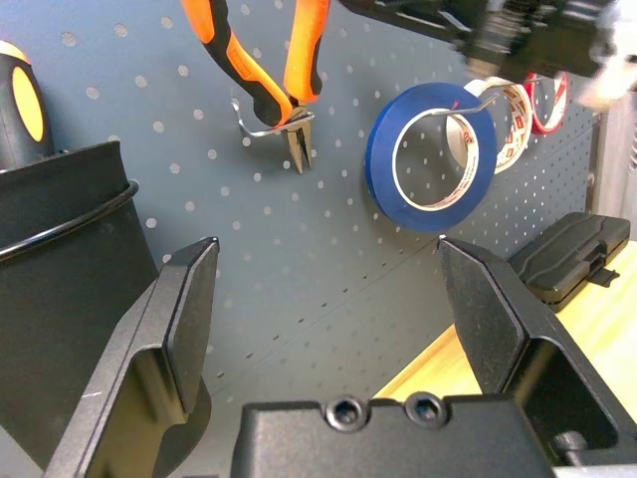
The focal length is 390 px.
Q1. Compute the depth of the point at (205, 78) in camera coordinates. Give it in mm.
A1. 235 millimeters

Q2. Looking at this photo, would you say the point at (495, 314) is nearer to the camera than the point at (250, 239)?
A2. yes

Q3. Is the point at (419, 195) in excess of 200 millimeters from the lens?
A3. yes

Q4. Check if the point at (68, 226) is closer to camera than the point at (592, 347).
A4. yes

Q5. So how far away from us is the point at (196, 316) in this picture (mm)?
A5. 101 millimeters

